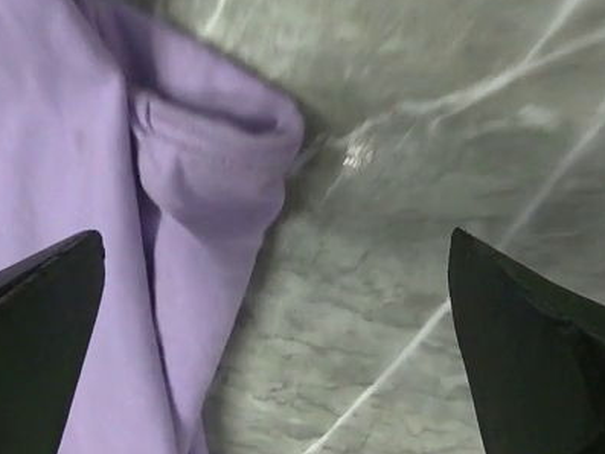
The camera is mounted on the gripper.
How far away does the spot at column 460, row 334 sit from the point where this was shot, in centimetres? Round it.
14
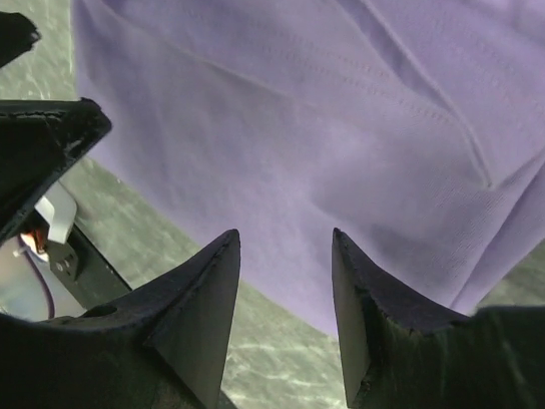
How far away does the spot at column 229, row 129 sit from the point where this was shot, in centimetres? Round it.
19
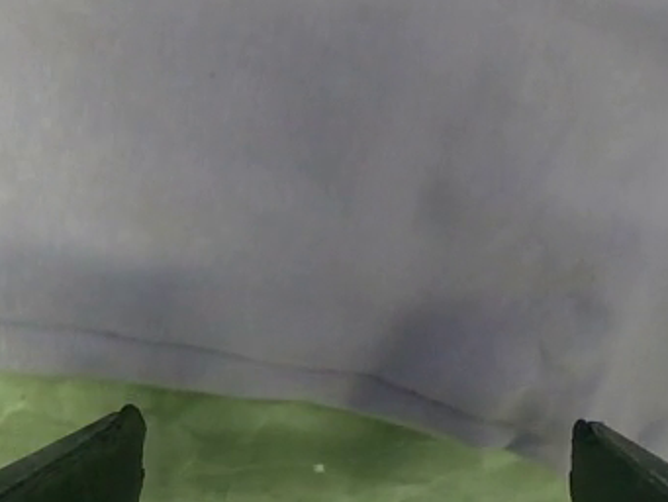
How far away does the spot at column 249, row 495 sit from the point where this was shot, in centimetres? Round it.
17
